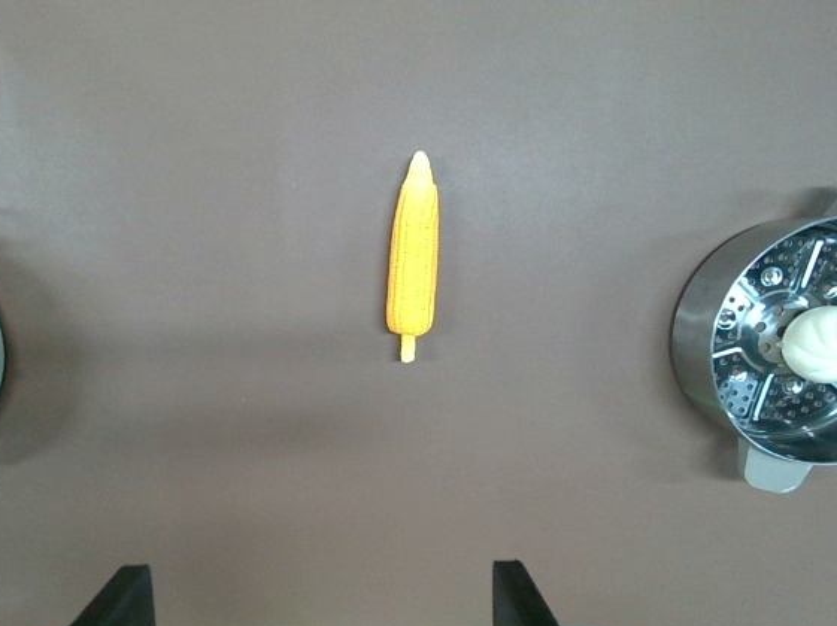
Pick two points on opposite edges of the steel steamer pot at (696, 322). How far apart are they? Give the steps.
Actual span ≈ 26.5 cm
Opposite edges: (752, 227), (752, 485)
Span in the image = 485 - 227 = 258 px
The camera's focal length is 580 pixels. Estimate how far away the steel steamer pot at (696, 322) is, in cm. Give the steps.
Depth = focal length · actual span / span in the image = 580 · 26.5 / 258 = 59.6 cm
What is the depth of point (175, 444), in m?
0.666
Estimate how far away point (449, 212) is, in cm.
60.1
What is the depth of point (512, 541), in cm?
67.3
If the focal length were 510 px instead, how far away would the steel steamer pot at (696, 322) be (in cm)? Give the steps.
Depth = focal length · actual span / span in the image = 510 · 26.5 / 258 = 52.4 cm
